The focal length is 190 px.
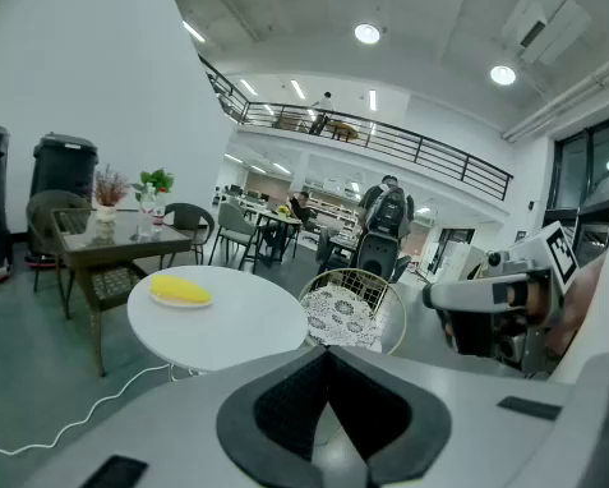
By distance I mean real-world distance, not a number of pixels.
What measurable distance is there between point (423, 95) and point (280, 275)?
5072 millimetres

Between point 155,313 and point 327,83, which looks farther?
point 327,83

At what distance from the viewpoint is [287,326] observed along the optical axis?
0.51 m

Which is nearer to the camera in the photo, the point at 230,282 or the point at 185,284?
the point at 185,284

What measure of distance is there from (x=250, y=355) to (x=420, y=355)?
216.0cm

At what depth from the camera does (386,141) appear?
422.9 cm

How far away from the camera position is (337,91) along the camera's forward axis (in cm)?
443.8

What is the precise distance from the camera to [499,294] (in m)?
0.12

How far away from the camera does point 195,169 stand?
2.97 m

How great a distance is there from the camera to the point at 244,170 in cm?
596.8

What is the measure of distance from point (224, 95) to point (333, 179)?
12.532ft

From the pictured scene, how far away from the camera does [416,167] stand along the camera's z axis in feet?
12.75

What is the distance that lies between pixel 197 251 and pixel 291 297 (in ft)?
5.51

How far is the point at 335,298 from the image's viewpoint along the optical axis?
101.1cm

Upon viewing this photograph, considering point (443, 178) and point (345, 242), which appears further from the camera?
point (443, 178)

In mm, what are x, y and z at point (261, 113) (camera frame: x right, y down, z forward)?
(-1368, -3959, 5219)

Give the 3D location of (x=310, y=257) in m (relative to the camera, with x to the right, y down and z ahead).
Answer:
(0.135, 0.288, 4.125)

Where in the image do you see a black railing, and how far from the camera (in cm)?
(383,138), 423.2 cm
